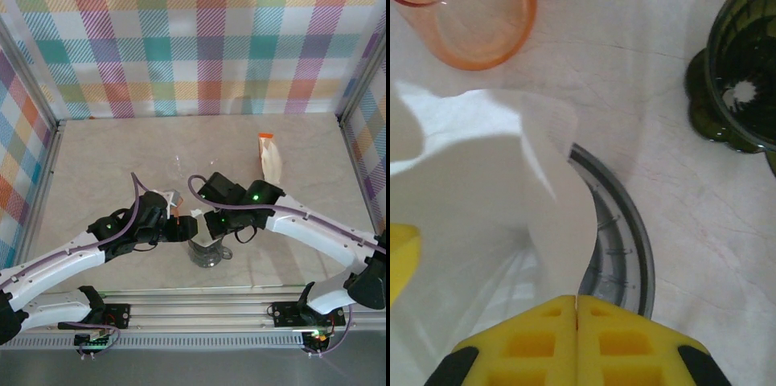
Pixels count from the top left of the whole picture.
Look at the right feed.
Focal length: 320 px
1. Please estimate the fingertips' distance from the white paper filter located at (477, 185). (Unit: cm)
8.7 cm
